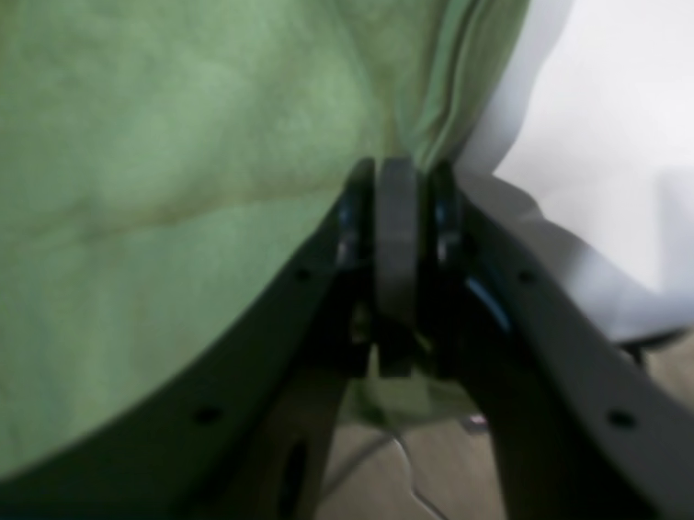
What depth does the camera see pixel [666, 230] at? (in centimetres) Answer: 9.9
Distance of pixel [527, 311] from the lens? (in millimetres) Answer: 71
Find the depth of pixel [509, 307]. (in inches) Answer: 2.9
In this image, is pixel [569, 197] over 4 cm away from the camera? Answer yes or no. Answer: Yes.
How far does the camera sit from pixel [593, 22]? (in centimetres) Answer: 9.2
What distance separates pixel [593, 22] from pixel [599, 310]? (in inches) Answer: 2.5
